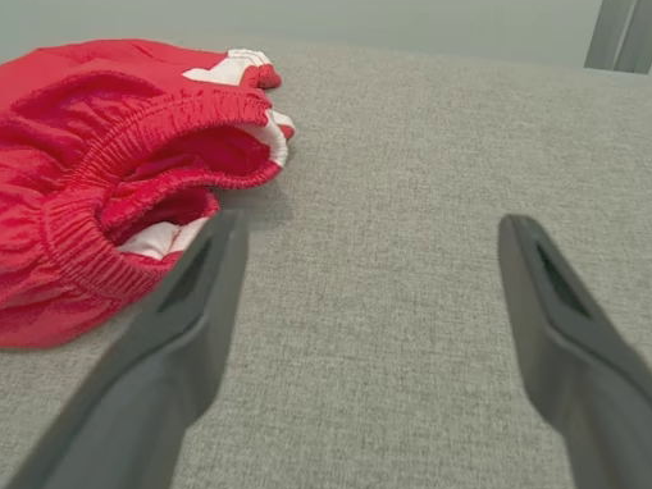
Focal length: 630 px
### Camera distance of the surface at <541, 371>? Roughly is fine.
Roughly 8cm.

### I want to know how far the surface at <404, 472> is from the camera. Roughly is fine.
Roughly 19cm.

### How far does the surface at <404, 472> sit from the surface at <573, 8>? Roughly is fine.
Roughly 64cm.

### How far into the scene is the surface at <219, 59>, counting from the camera? Roughly is fine.
Roughly 39cm.

### Give me the depth of the surface at <573, 8>. Roughly is fine.
Roughly 67cm.

